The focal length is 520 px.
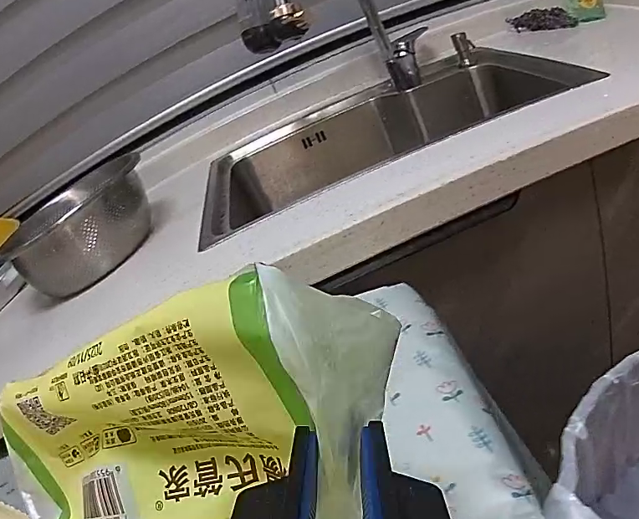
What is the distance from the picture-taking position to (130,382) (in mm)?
138

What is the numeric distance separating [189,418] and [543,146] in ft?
1.550

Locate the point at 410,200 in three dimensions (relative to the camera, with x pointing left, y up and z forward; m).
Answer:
(-0.087, 0.058, 0.497)

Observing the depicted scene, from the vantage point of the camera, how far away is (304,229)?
1.760ft

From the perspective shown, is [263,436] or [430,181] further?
[430,181]

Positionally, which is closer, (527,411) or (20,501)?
(20,501)

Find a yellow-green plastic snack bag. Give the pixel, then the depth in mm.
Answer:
(135, 422), 143 mm

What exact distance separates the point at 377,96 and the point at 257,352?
882mm

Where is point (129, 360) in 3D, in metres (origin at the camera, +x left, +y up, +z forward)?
(0.053, -0.027, 0.136)

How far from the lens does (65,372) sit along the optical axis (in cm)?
14.6

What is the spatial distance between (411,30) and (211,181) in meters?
0.505

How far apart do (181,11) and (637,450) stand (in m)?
1.025

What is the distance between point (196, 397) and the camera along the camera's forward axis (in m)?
0.132

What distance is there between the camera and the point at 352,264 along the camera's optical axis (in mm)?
515

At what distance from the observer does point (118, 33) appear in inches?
36.39

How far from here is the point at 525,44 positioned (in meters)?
0.838

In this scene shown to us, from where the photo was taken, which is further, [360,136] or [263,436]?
[360,136]

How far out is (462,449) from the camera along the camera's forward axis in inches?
12.21
